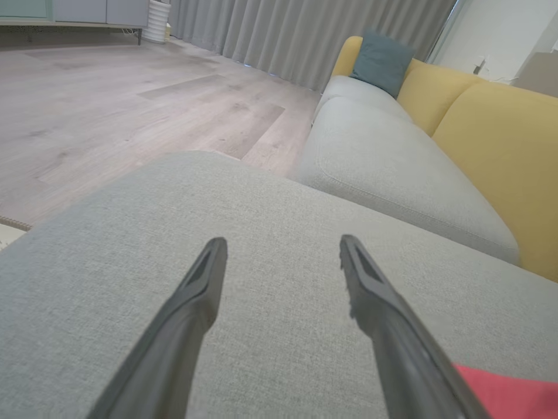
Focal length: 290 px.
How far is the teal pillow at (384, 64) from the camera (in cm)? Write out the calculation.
Real size ~ 44.1 cm
Opposite edges: (359, 53), (405, 73)
Size in pixels = sqrt((405 - 359)**2 + (73 - 53)**2) = 50 px
Depth = focal length * real size / size in pixels = 290 * 44.1 / 50 = 255.8 cm
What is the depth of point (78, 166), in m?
0.933
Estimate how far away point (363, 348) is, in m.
0.243
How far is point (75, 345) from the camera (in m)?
0.188
